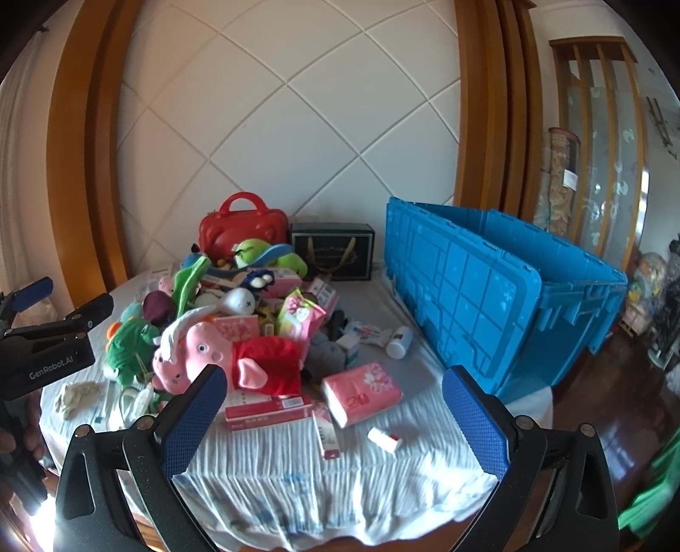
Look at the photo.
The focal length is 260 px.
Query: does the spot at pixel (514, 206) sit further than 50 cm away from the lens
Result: yep
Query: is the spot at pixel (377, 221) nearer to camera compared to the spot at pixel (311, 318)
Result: nope
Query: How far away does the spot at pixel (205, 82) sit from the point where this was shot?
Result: 68.6 cm
